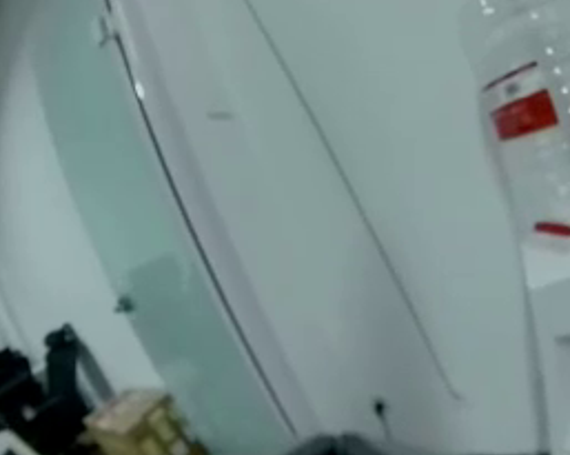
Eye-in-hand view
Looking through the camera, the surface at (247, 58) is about 3.1 ft away.
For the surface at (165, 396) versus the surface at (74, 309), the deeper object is the surface at (74, 309).
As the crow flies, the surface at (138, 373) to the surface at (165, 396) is 1.2 ft.
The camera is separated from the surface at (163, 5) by 3.0 ft.
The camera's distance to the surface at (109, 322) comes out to 6.2 ft.
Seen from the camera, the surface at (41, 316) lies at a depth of 9.0 ft.
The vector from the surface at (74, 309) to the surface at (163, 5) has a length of 6.9 ft.
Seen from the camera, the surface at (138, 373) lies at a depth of 6.2 ft.
